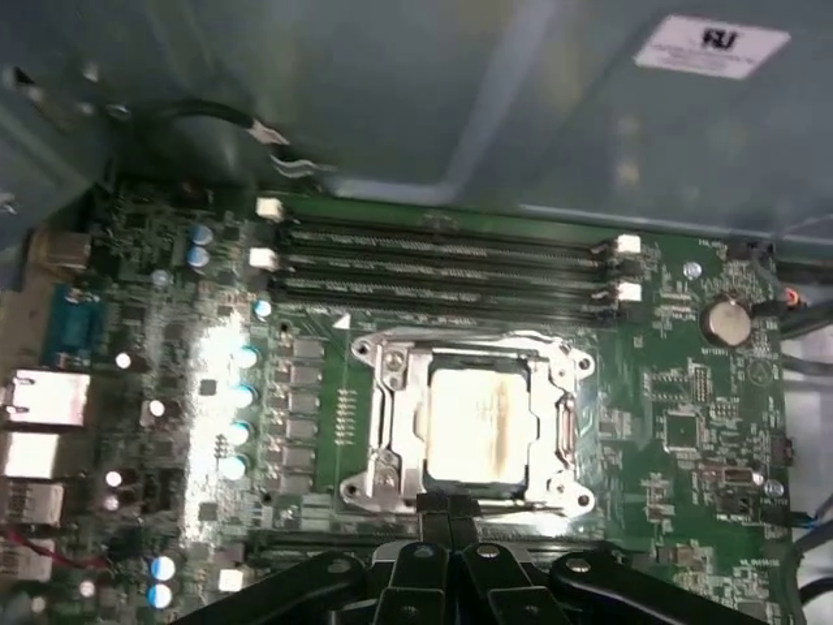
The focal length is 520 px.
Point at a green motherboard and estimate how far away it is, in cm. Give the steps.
Location: (227, 318)
Endpoints: (88, 402), (783, 413)
Apparent span = sqrt((783 - 88)**2 + (413 - 402)**2) = 695 px
True span ~ 28.7 cm
Depth = focal length * true span / apparent span = 520 * 28.7 / 695 = 21.5 cm
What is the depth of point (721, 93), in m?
0.141
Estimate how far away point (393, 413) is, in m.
0.206
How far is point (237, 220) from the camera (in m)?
0.216
